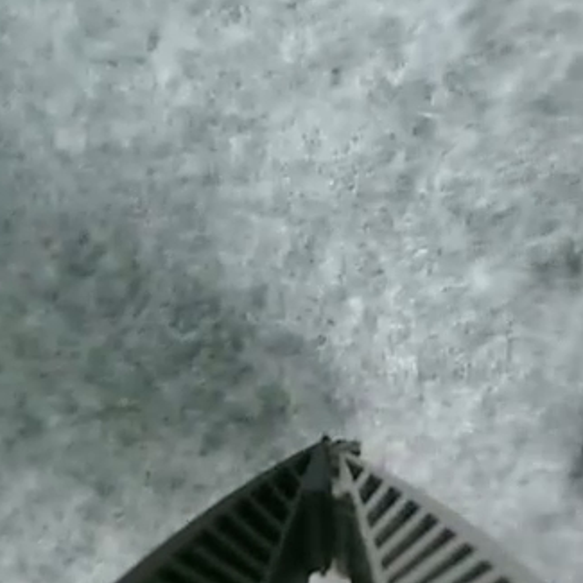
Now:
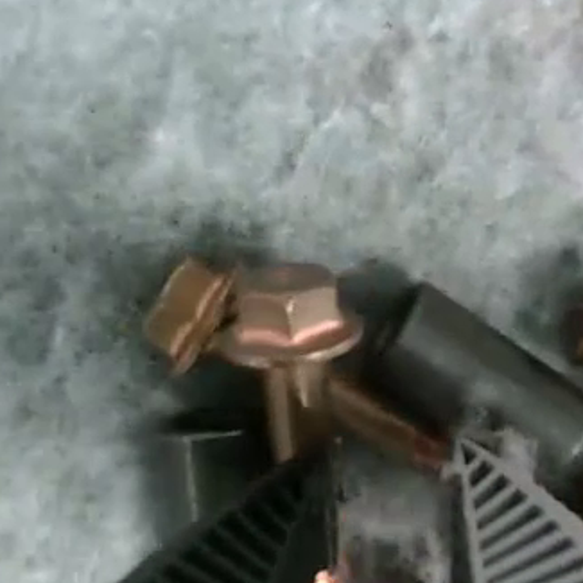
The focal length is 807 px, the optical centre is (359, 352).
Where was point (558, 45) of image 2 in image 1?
out of view
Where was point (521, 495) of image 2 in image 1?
on the gripper
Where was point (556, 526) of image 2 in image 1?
on the gripper
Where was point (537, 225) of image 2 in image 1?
out of view
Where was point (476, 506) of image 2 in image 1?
on the gripper
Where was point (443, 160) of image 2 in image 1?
out of view
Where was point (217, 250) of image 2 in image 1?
out of view
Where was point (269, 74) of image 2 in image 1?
out of view
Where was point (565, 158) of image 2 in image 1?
out of view
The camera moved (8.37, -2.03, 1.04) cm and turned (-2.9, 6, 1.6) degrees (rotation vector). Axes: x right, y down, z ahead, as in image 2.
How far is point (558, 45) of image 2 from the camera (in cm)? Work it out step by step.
Same point in image 1: out of view, so can't triangulate
Depth ≈ 12.6 cm
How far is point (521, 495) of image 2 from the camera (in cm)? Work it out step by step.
Same point in image 1: it moves with the camera, so can't triangulate
Depth ≈ 11.1 cm
